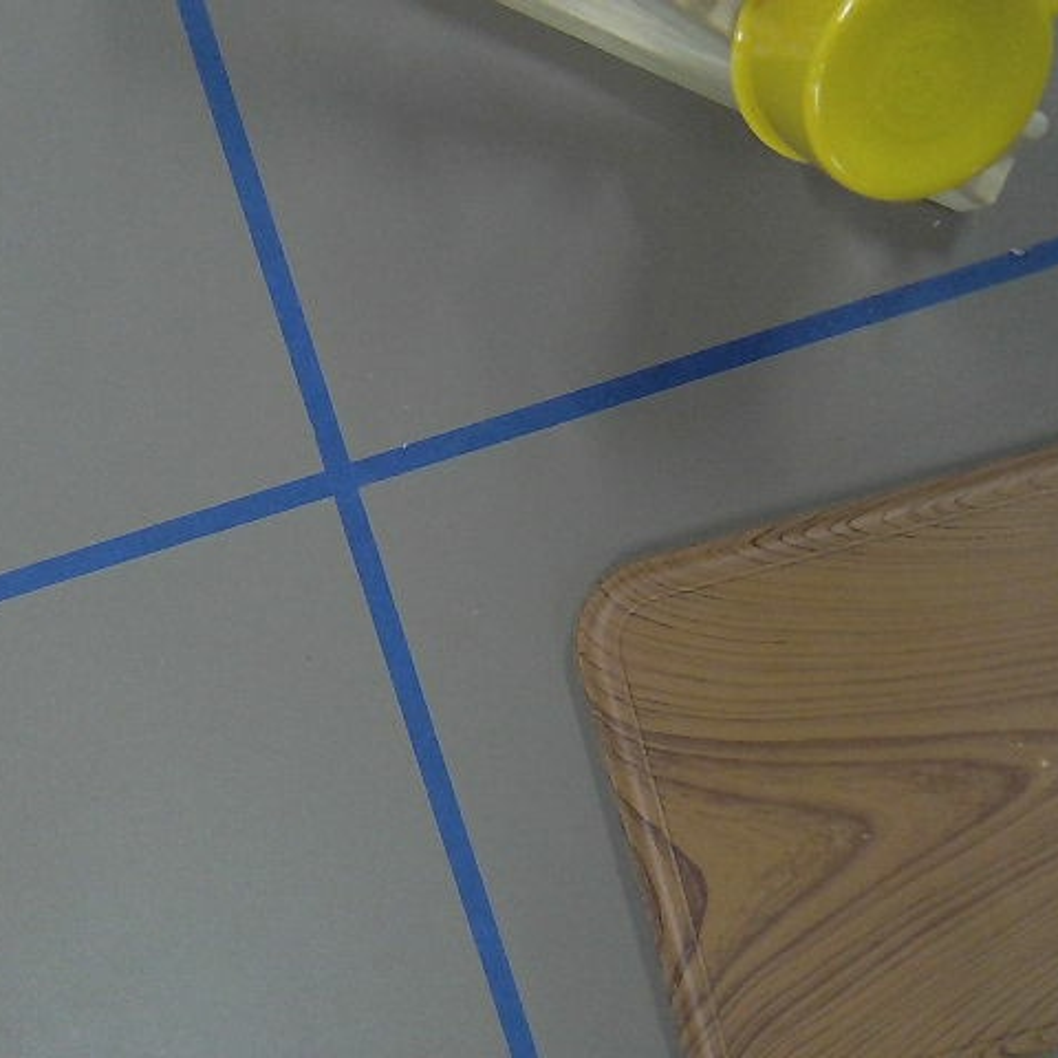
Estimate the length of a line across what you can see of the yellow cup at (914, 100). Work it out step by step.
Physical size ≈ 8.8 cm
Endpoints: (739, 100), (1039, 100)
Size in the image = 1039 − 739 = 300 px
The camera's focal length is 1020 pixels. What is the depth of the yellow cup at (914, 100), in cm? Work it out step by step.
Depth = focal length × physical size ÷ size in the image = 1020 × 8.8 ÷ 300 = 29.9 cm
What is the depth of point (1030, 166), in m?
0.38
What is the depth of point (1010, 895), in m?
0.37
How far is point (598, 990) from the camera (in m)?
0.40
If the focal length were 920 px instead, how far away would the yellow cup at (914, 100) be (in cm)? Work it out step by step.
Depth = focal length × physical size ÷ size in the image = 920 × 8.8 ÷ 300 = 27.0 cm
